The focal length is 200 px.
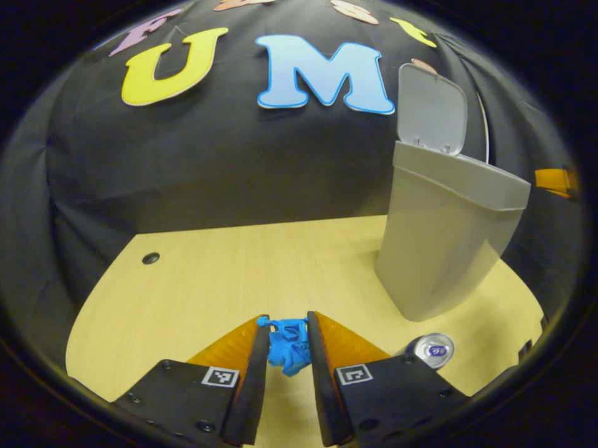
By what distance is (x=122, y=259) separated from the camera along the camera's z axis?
421mm

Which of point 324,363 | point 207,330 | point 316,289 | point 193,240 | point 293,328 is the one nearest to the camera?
point 324,363

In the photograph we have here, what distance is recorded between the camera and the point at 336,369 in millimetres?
62

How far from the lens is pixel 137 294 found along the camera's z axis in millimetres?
323

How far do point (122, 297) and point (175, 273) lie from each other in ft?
0.548

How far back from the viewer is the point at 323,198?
58.3 cm

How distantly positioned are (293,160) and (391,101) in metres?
0.374

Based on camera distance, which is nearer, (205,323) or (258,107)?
(205,323)

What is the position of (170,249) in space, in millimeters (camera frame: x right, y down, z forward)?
(-370, 83, 488)

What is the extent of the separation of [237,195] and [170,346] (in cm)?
45.2

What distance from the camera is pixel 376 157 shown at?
537 mm

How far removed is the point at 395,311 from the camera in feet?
1.083

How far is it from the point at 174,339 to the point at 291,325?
0.295m

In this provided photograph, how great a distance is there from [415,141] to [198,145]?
497 millimetres

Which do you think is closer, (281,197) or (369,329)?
(369,329)

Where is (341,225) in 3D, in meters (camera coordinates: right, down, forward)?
(0.135, 0.005, 0.619)

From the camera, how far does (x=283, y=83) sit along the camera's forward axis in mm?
381

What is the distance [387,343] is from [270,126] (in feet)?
1.939

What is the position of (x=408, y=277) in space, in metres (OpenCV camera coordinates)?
(0.196, 0.105, 0.306)

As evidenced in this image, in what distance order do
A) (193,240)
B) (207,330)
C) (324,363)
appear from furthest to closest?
(193,240), (207,330), (324,363)

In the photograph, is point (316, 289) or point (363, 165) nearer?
point (316, 289)

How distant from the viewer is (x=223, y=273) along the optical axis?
42.3 cm

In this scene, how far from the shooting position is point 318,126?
1.532 ft
